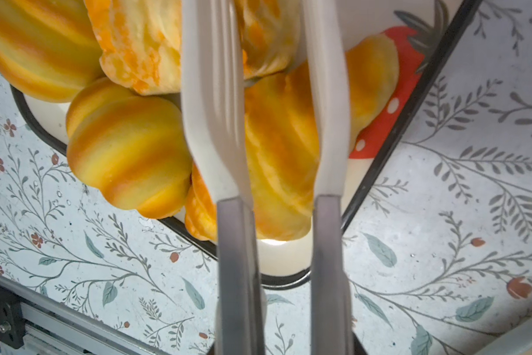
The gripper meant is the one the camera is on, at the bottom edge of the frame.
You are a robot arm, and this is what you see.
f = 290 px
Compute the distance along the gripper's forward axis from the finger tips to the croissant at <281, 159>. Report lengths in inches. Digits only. 2.4
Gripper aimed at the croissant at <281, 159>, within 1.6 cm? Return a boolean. False
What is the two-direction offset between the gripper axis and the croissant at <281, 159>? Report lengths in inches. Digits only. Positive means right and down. (-0.2, -1.4)
